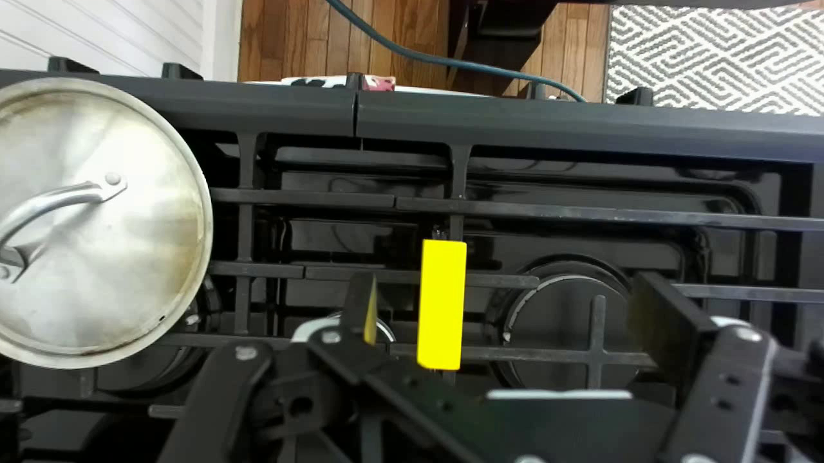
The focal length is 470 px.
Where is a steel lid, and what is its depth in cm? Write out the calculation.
Pixel: (109, 256)
Opposite edges: (106, 85), (106, 364)
Span in pixels = 364 - 85 = 279 px
Real span ~ 18.4 cm
Depth = focal length * real span / span in pixels = 470 * 18.4 / 279 = 31.0 cm
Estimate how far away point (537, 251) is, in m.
0.376
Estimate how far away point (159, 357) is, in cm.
34.4
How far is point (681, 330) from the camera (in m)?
0.130
